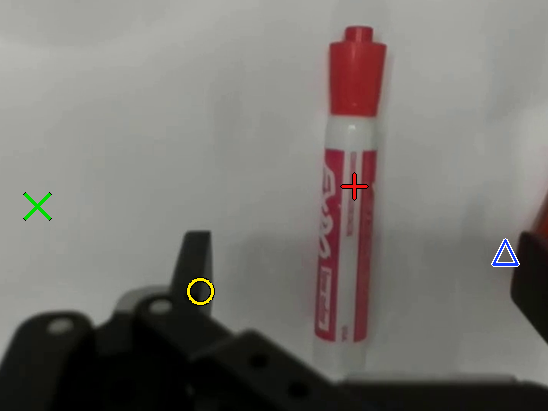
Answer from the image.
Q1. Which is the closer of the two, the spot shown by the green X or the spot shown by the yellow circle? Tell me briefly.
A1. The spot shown by the yellow circle is the nearer one.

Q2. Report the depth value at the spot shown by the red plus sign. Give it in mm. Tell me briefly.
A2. It's about 184 millimetres away.

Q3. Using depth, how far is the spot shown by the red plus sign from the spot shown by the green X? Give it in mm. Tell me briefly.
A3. About 107 millimetres.

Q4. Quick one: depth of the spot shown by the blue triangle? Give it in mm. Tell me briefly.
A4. I'd say 210 millimetres.

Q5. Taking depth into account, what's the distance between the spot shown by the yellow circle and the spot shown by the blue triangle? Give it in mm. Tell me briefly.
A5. Close to 131 millimetres.

